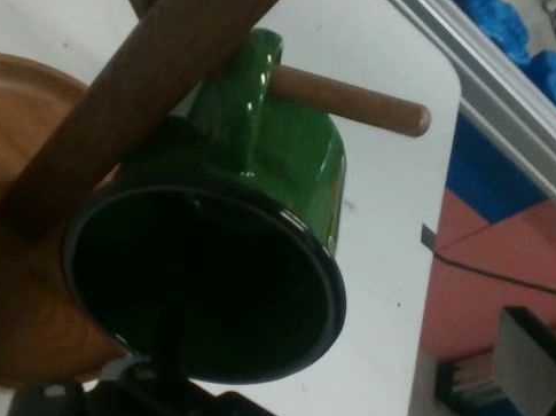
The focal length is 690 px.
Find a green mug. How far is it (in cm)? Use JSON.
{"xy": [204, 248], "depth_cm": 28.6}
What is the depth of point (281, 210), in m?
0.199
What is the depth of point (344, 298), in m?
0.214
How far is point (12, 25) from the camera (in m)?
0.360
